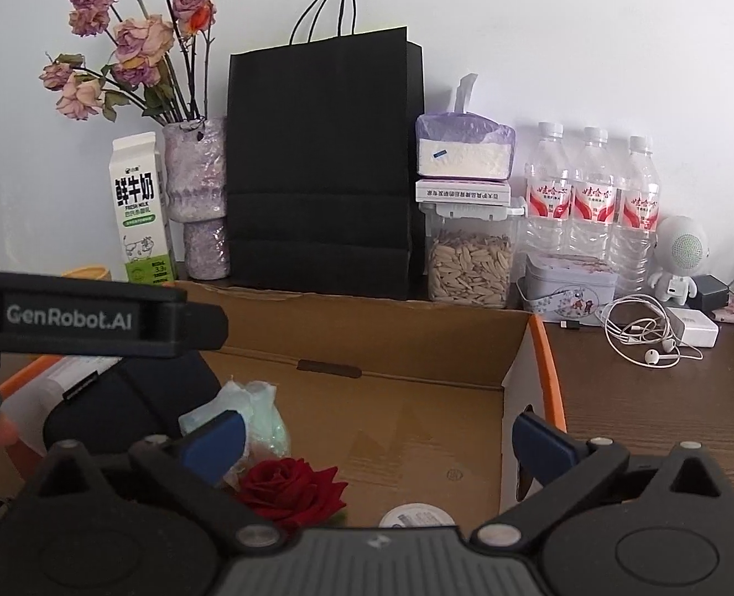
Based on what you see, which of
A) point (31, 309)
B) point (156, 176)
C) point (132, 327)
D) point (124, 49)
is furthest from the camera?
point (156, 176)

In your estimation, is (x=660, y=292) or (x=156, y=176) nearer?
(x=660, y=292)

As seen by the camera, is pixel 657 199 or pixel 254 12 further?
pixel 254 12

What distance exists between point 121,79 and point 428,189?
424 millimetres

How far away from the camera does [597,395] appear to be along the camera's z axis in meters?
0.30

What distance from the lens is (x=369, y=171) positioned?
457mm

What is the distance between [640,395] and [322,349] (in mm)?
282

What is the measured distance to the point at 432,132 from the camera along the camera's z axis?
401mm

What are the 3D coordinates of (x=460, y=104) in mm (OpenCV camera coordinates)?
(99, -210, 402)

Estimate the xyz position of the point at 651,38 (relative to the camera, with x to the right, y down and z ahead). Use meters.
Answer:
(0.383, -0.364, 0.377)

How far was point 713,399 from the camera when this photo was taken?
270 mm

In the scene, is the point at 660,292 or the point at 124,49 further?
the point at 660,292

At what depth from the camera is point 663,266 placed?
44.8 cm

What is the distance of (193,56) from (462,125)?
1.164ft

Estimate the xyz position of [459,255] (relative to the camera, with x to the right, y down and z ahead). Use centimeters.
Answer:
(10.4, -4.9, 45.6)

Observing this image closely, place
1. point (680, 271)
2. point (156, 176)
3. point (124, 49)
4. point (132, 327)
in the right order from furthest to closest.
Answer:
point (156, 176) → point (680, 271) → point (124, 49) → point (132, 327)

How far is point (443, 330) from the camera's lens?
0.31m

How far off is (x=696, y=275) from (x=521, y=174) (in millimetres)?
313

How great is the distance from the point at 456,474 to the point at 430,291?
28.2 cm

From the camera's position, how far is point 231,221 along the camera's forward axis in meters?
0.54

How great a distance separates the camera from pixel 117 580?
0.124 ft

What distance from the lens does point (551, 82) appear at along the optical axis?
0.45m

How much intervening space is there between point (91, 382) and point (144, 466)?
194mm
